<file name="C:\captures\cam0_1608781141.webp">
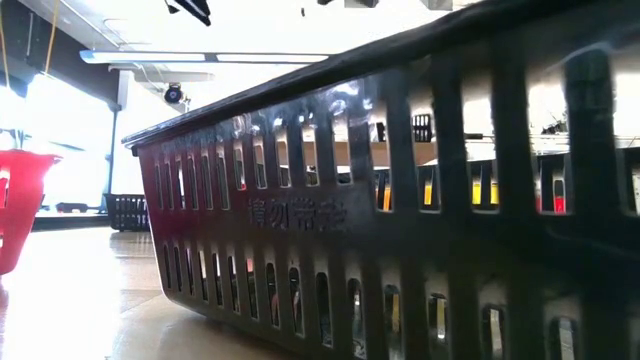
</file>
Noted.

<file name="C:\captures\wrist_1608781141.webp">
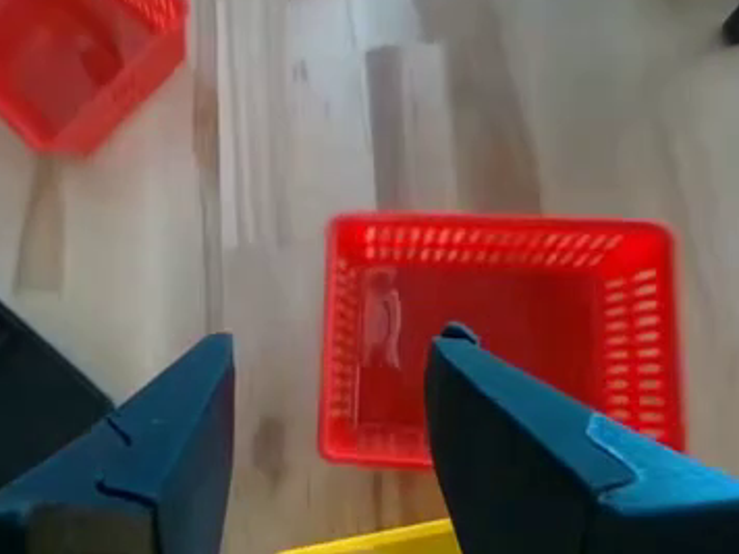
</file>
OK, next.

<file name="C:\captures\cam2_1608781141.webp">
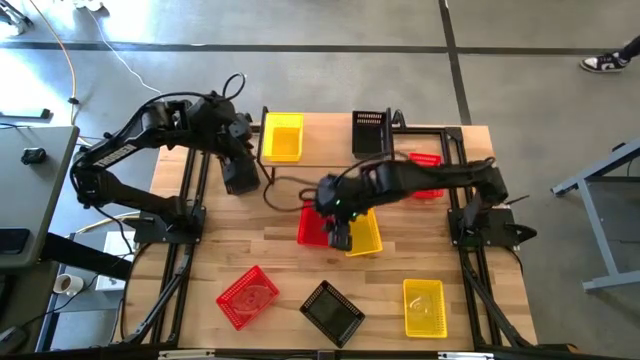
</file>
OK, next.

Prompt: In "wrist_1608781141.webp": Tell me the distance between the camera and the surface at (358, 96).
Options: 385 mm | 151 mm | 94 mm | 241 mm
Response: 385 mm

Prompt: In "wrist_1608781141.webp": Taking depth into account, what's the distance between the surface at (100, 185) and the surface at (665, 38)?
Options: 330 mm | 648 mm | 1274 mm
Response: 330 mm

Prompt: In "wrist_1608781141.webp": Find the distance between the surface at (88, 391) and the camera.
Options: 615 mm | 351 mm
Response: 351 mm

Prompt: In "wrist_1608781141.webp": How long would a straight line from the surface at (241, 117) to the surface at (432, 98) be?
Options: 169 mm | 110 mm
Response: 110 mm

